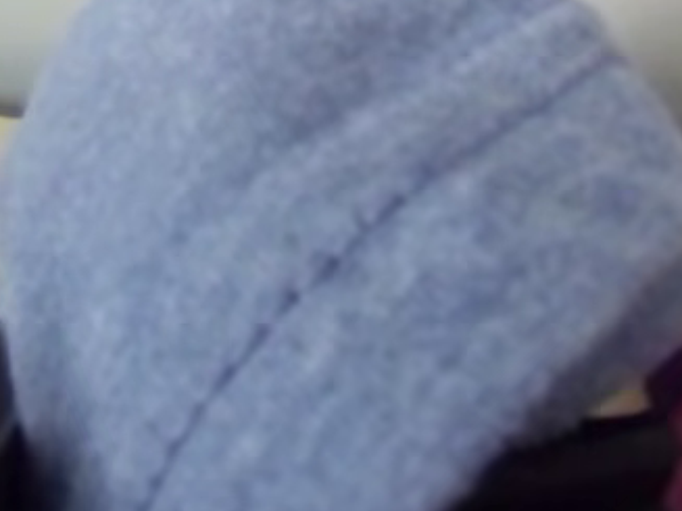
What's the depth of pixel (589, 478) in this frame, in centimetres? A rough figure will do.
About 5 cm.
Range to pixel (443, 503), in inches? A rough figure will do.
About 2 in.
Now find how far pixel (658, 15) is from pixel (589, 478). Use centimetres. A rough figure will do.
About 33 cm.
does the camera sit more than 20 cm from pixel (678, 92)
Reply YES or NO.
YES.
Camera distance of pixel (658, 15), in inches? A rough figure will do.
About 13 in.
